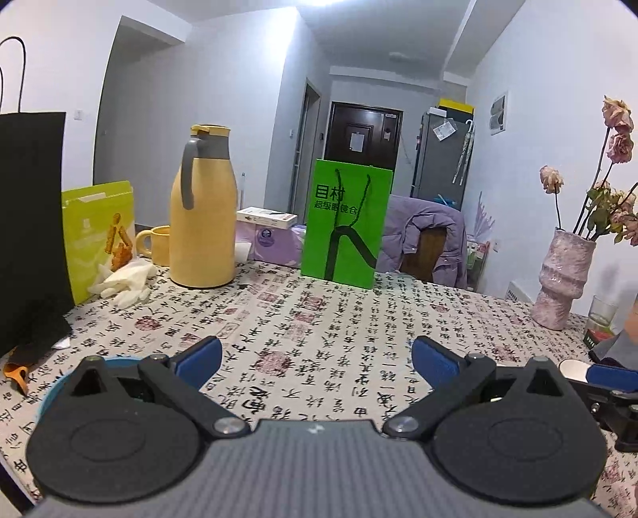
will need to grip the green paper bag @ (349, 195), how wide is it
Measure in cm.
17.3 cm.
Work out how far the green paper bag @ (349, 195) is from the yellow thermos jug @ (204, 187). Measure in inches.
12.2 in.
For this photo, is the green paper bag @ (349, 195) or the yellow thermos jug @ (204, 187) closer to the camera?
The yellow thermos jug.
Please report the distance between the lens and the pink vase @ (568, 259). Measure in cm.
52.2 cm.
